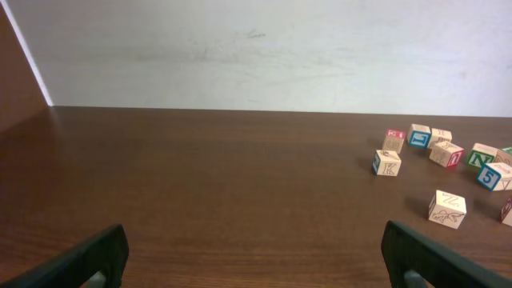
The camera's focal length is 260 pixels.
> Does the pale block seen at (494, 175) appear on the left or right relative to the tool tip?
Right
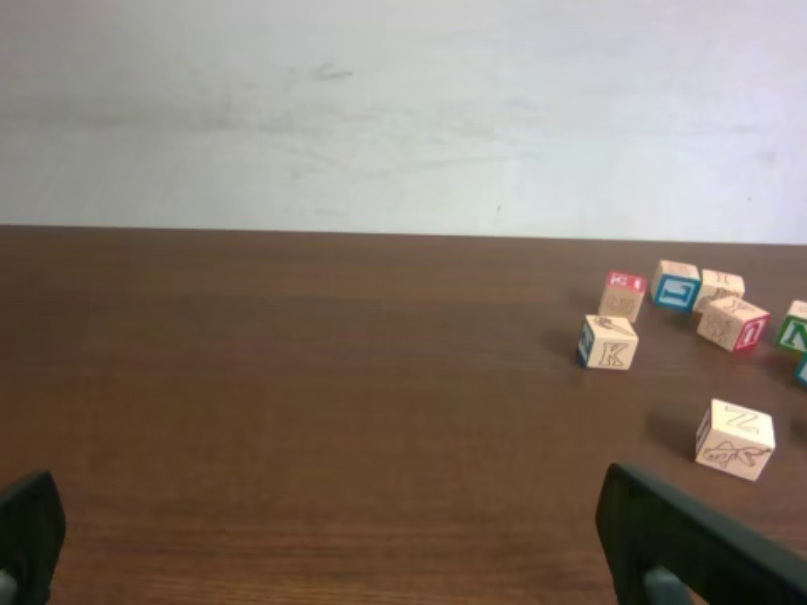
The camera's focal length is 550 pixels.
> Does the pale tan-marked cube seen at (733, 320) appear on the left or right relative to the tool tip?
Right
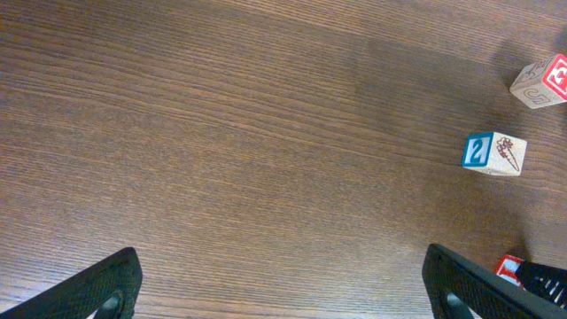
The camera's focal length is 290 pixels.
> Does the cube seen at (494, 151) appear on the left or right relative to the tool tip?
Right
